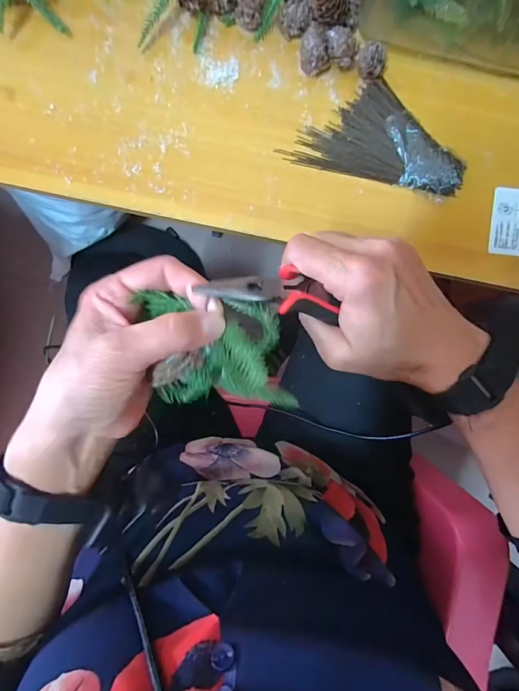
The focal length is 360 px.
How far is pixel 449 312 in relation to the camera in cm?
21.9

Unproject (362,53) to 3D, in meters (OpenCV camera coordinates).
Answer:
(0.084, -0.238, 0.295)

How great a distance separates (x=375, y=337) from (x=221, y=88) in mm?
269

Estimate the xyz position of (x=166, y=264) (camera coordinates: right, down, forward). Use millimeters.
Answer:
(-52, -46, 203)

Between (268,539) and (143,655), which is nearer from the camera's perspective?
(143,655)

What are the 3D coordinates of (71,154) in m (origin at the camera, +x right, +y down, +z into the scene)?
(-0.166, -0.169, 0.320)

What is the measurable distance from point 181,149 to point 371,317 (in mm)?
238

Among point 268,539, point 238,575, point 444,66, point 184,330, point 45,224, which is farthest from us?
point 45,224

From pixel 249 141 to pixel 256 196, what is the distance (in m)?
0.048

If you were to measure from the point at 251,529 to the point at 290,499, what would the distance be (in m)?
0.037

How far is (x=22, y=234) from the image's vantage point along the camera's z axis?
911mm

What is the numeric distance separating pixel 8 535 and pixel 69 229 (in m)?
0.630

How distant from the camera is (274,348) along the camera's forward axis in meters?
0.210

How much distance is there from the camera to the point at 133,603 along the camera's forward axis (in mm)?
225

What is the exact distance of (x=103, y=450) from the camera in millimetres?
217

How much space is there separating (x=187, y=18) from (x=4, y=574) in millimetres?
446

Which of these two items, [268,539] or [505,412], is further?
[268,539]

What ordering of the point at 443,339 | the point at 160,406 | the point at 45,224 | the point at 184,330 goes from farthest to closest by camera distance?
the point at 45,224
the point at 160,406
the point at 443,339
the point at 184,330

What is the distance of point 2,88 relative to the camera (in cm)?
31.7

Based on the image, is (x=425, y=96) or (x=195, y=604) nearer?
(x=195, y=604)

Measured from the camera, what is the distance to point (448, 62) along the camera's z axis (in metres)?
0.319

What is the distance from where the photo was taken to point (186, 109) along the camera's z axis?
32.0 cm

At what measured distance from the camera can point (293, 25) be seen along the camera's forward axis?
0.304 meters
